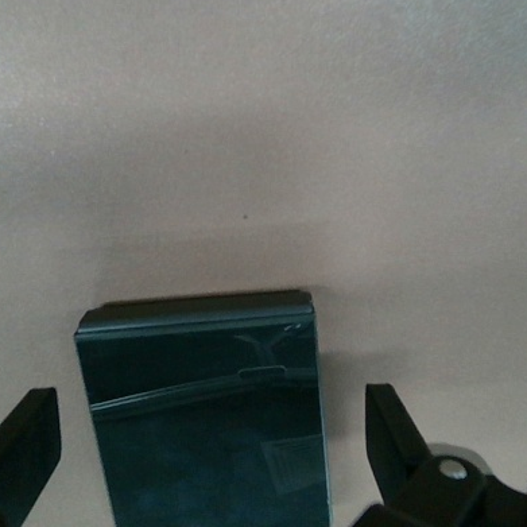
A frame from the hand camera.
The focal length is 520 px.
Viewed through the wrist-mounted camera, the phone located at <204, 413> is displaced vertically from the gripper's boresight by 0.1 in down.
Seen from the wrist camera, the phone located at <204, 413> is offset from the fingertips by 0.1 in left.
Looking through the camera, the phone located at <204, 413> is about 6.2 in away.
